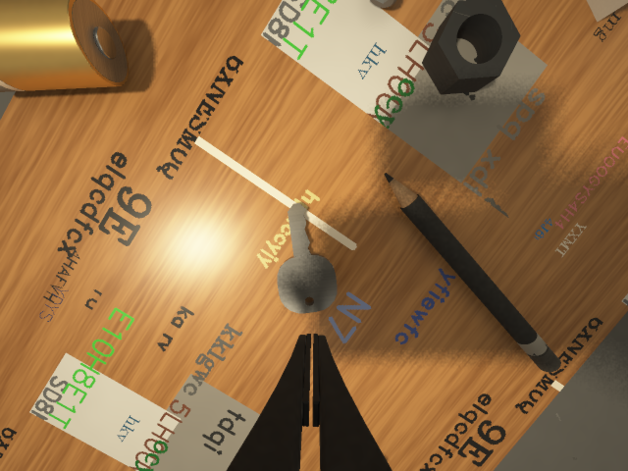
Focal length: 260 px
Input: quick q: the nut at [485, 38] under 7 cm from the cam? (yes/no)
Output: No
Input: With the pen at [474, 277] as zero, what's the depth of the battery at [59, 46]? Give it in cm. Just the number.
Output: -2.7
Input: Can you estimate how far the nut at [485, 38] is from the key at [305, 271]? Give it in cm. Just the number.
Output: 11.4
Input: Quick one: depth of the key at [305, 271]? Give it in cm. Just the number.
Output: 11.1
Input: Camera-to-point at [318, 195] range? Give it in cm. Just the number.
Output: 11.1
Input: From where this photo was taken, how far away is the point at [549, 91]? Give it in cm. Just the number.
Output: 10.7
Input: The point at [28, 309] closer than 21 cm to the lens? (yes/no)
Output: Yes
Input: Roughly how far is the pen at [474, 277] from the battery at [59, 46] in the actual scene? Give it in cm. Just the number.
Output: 16.6
